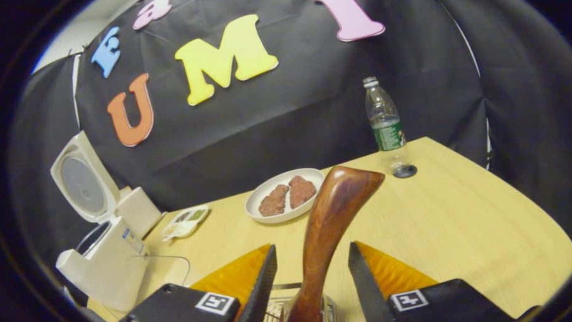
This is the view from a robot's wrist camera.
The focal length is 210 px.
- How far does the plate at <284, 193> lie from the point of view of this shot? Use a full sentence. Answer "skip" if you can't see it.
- The estimated depth of the plate at <284, 193> from the camera is 463 mm.
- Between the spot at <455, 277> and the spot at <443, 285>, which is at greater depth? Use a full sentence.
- Ranking the spot at <455, 277> and the spot at <443, 285> by depth, the farther comes out as the spot at <455, 277>.
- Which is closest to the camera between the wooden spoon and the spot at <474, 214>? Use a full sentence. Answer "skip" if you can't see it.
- When the wooden spoon and the spot at <474, 214> are compared by distance to the camera, the closer is the wooden spoon.
